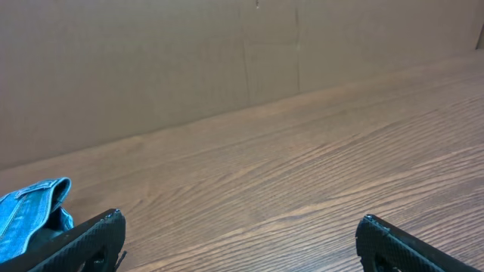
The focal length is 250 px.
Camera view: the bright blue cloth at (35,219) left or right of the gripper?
left
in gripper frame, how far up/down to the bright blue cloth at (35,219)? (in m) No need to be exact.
0.12 m down
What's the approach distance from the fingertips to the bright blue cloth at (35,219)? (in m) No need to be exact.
0.12 m
